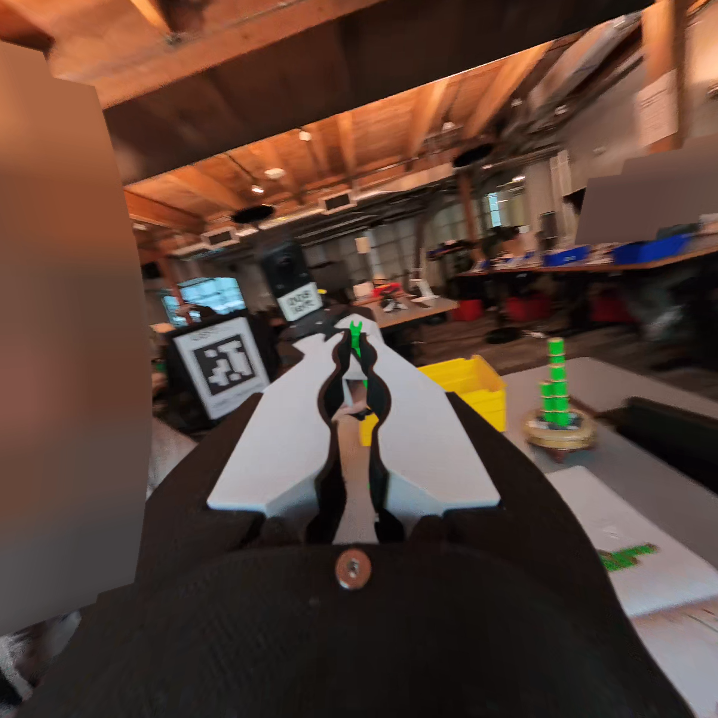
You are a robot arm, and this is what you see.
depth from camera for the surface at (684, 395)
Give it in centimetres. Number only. 54.9
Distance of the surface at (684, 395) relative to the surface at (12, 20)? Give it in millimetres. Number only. 4268
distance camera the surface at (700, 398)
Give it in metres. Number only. 0.530
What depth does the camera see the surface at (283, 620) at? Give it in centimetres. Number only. 4.4
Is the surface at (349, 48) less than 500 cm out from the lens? Yes
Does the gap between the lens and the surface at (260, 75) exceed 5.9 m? No
